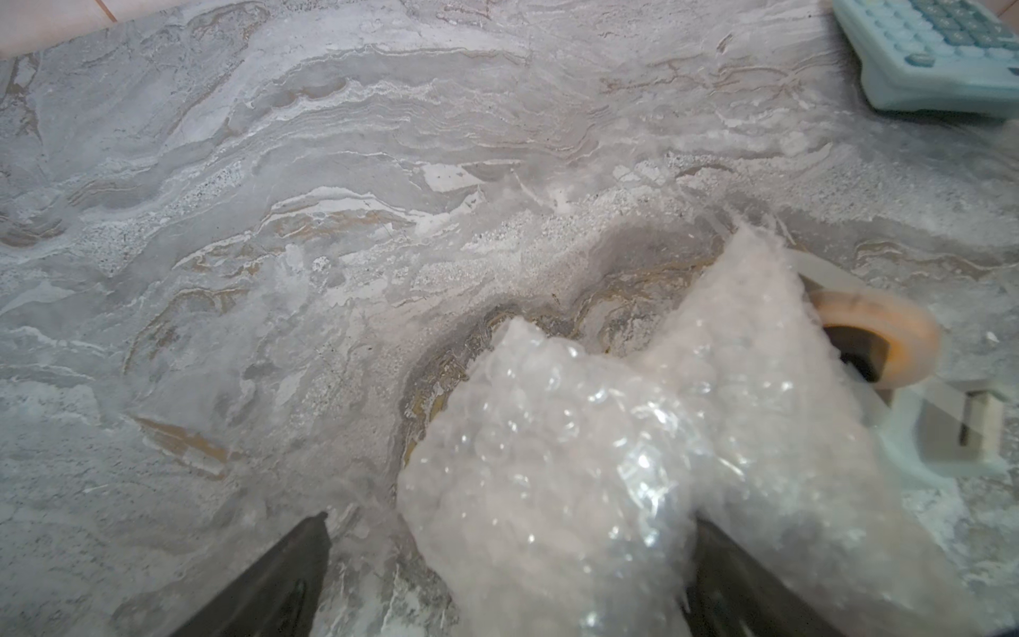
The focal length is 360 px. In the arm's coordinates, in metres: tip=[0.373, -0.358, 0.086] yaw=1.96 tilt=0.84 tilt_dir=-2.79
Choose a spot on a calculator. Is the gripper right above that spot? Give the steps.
Calculator: pixel (921, 38)
Where the gripper would land: (494, 504)
Error right in the image ≈ 0.276 m
Error up in the image ≈ 0.260 m
Image right, in the arm's axes = (cos(yaw), sin(yaw)) = (cos(1.96), sin(1.96)) = (-0.379, 0.925)
Image up, in the arm's axes = (-sin(yaw), cos(yaw)) = (-0.925, -0.379)
Move = error right · image right + error up · image up = 0.276 · (-0.379, 0.925) + 0.260 · (-0.925, -0.379) = (-0.345, 0.157) m
Target = tip + move = (0.373, -0.358) + (-0.345, 0.157) = (0.028, -0.201) m
Distance to move = √((-0.345)² + 0.157²) = 0.379 m
Lined up (within 0.02 m)? 0.379 ≥ 0.02, so no
